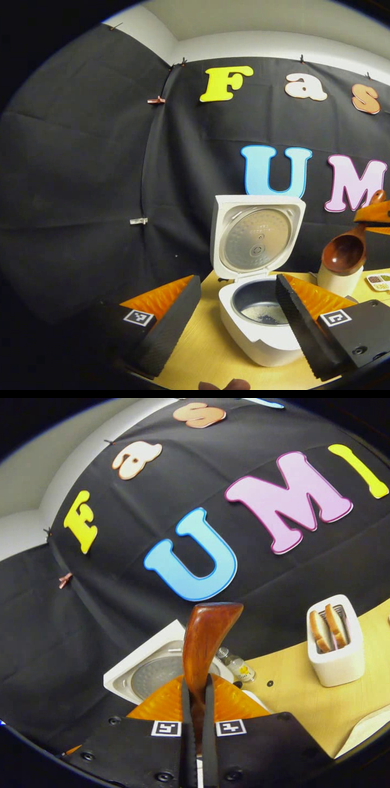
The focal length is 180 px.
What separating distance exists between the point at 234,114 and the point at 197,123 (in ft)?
0.657

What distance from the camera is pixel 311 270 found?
640mm

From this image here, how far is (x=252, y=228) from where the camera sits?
0.368m

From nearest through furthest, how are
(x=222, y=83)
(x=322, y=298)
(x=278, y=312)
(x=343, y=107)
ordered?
1. (x=322, y=298)
2. (x=278, y=312)
3. (x=343, y=107)
4. (x=222, y=83)

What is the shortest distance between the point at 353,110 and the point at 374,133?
0.185 m

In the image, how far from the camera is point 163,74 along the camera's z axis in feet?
2.788

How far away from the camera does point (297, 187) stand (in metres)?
0.671

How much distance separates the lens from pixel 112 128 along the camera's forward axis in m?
0.674

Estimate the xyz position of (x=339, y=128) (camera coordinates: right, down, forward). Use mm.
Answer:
(677, -390, 564)

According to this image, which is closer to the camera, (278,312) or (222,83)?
(278,312)

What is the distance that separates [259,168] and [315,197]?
302 mm

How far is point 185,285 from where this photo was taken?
0.400ft

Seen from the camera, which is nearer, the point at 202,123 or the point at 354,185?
the point at 354,185

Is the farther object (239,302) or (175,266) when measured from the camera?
(175,266)

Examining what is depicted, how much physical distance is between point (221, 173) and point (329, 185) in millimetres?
521

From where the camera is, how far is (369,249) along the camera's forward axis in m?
0.495

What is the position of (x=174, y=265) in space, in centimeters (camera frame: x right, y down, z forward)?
(-13.6, 44.3, 90.6)

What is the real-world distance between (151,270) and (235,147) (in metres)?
0.875

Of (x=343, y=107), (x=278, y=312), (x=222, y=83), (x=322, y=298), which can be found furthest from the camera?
(x=222, y=83)

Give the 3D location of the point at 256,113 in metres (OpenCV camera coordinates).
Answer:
(0.282, -0.462, 0.728)

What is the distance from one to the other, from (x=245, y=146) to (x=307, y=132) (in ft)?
1.043

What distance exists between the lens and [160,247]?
905mm

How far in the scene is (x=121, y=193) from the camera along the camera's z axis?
2.522 feet
